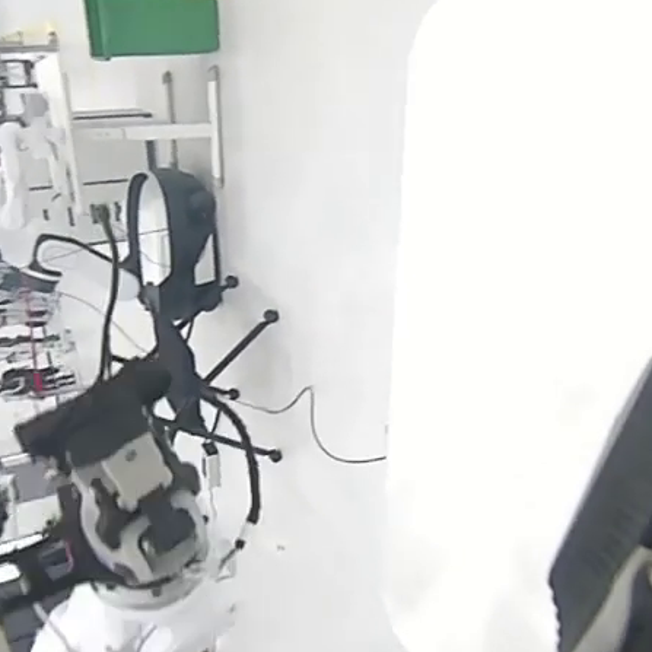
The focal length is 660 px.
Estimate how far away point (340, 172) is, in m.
1.93
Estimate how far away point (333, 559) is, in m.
2.53
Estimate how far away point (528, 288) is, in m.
0.42
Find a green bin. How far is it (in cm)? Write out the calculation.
Location: (121, 21)
Edges: (86, 24), (217, 17)
Size in the image = sqrt((217 - 86)^2 + (24 - 17)^2) = 131 px
True size ≈ 50.1 cm
Distance = focal length * true size / size in the image = 660 * 50.1 / 131 = 252.4 cm
